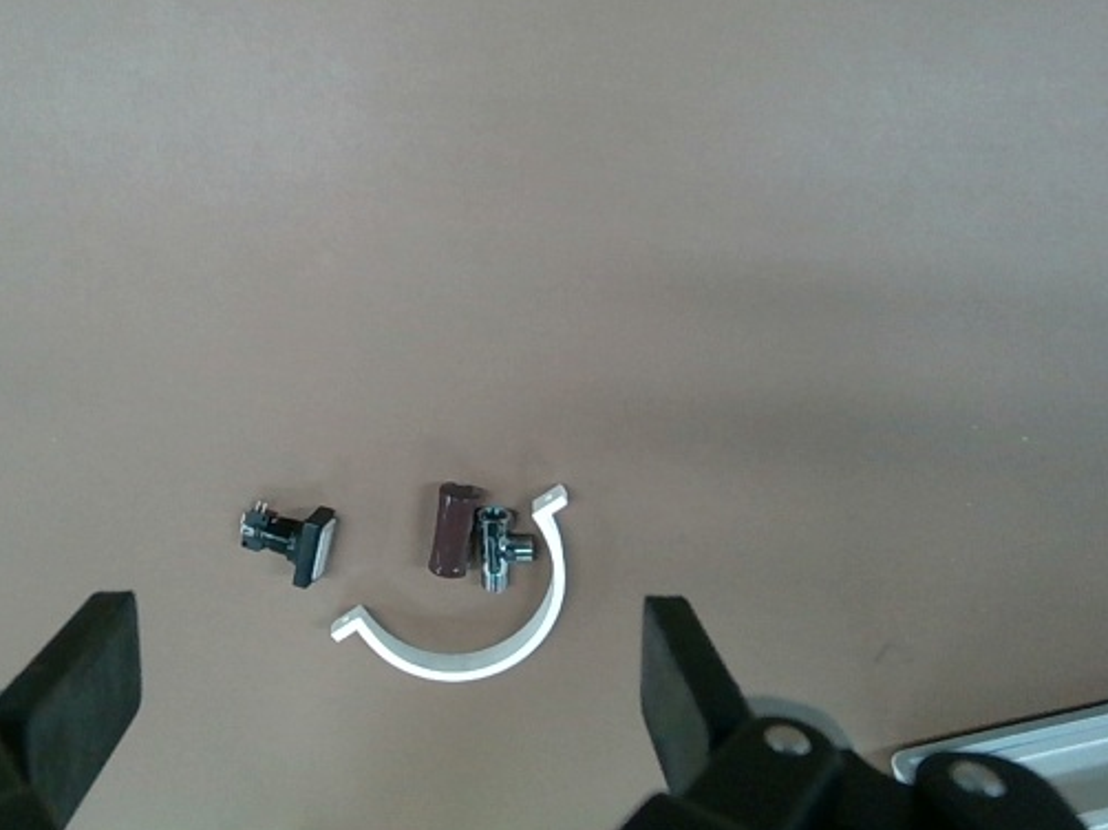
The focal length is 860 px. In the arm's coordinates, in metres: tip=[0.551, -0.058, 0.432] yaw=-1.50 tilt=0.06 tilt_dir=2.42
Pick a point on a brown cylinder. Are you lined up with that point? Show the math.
Brown cylinder: at (460, 499)
Spot straight below the gripper: (455, 330)
Gap right in the image ≈ 0.002 m
Gap up in the image ≈ -0.117 m
Image right, in the arm's axes = (cos(yaw), sin(yaw)) = (cos(-1.50), sin(-1.50)) = (0.071, -0.997)
Image up, in the arm's axes = (-sin(yaw), cos(yaw)) = (0.997, 0.071)
Move = gap right × image right + gap up × image up = 0.002 × (0.071, -0.997) + (-0.117) × (0.997, 0.071) = (-0.117, -0.010) m
Target = tip + move = (0.551, -0.058) + (-0.117, -0.010) = (0.434, -0.068) m
Length of the move = √((-0.117)² + (-0.010)²) = 0.117 m
Lined up (within 0.02 m)? 0.117 ≥ 0.02, so no
